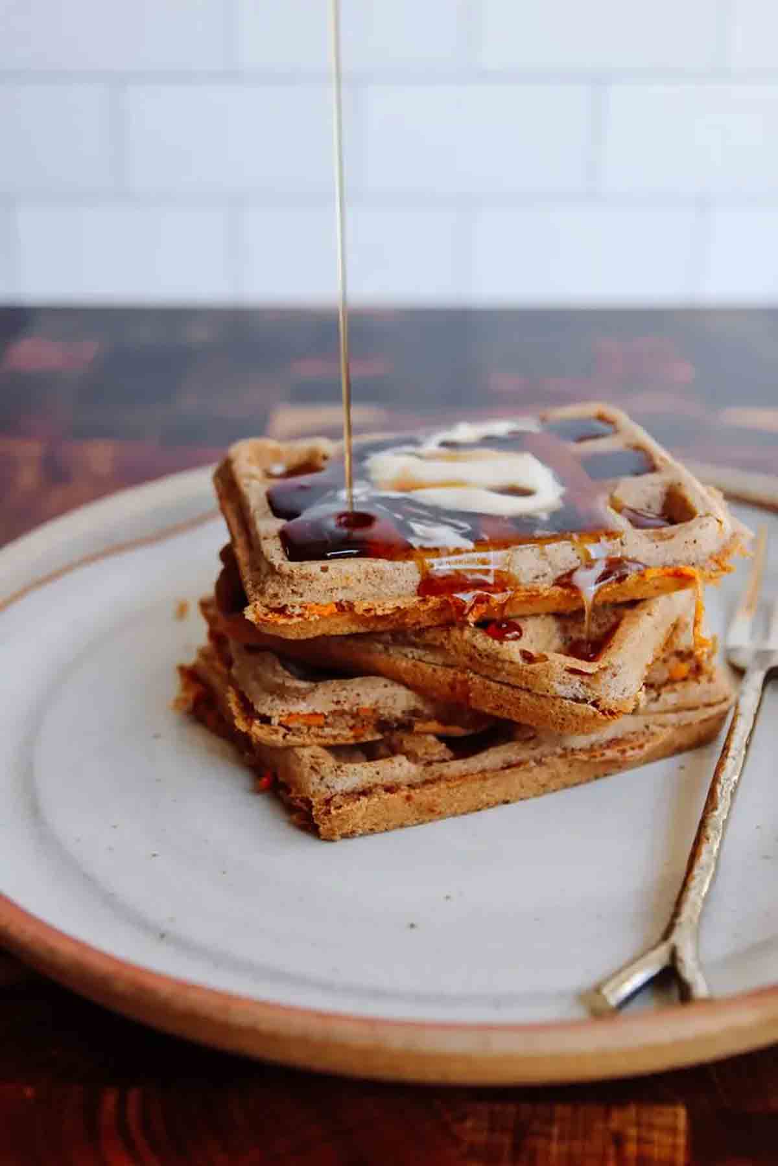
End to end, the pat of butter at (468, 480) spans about 0.048 m.
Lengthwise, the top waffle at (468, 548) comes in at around 0.116 m.
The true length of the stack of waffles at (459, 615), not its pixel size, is 0.135 m.
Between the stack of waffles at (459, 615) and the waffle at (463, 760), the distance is 0.037 m.
